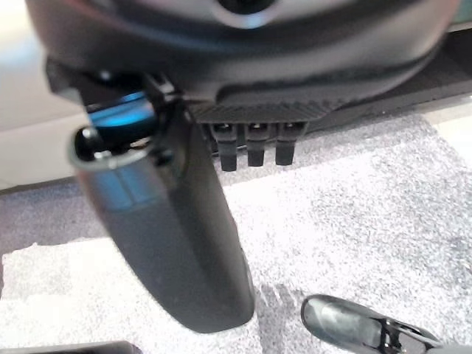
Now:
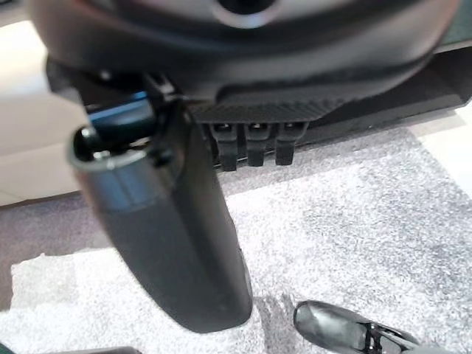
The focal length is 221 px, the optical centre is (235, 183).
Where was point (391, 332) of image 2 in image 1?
[408, 329]
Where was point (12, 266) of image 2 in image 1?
[4, 256]
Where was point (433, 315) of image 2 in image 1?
[451, 311]
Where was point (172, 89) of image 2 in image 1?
on the gripper
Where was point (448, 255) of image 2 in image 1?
[467, 248]
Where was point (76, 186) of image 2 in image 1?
[70, 172]
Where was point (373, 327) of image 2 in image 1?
[389, 323]
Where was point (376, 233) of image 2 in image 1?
[390, 224]
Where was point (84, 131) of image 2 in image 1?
on the gripper
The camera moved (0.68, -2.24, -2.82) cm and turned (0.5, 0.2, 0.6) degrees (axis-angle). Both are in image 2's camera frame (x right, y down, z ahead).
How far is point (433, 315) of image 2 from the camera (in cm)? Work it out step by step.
Same point in image 1: (451, 311)
Lens distortion: too large to triangulate
Depth by eye ≈ 36.6 cm
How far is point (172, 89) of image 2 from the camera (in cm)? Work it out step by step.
Same point in image 1: it moves with the camera, so can't triangulate
Depth by eye ≈ 5.8 cm
